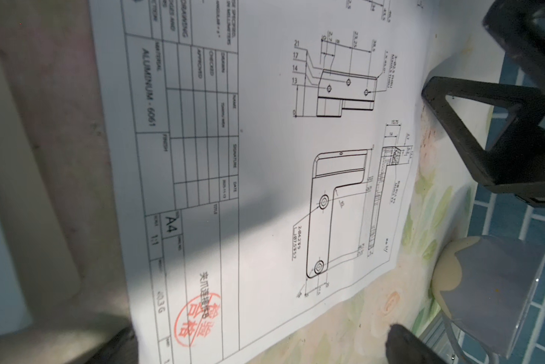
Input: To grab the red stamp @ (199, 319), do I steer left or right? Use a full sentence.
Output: Measured against the claw, the red stamp @ (199, 319) lies left.
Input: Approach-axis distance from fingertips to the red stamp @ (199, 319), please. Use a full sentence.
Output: Measured along the approach axis, the fingertips are short of the red stamp @ (199, 319) by 0.015 m.
